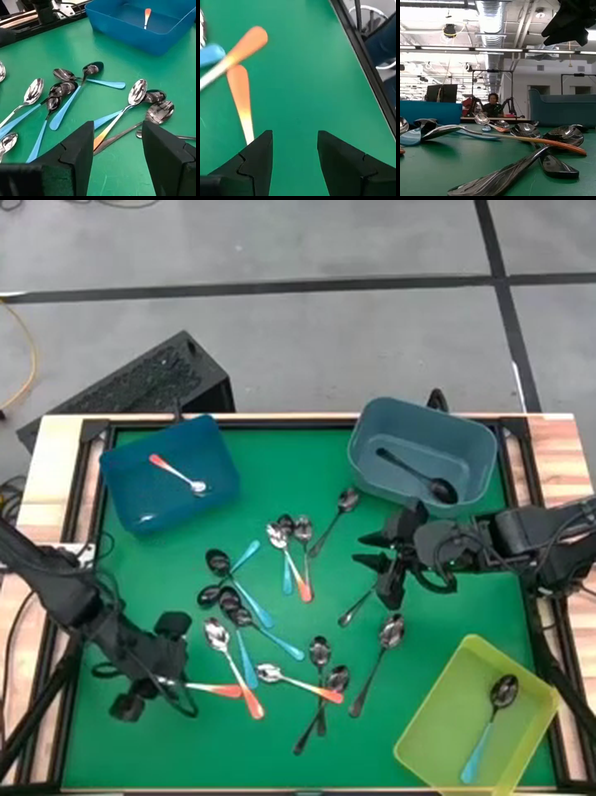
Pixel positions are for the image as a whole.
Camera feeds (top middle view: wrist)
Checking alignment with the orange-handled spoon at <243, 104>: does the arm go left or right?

Left.

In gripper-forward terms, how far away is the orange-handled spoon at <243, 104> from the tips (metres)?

0.077 metres.

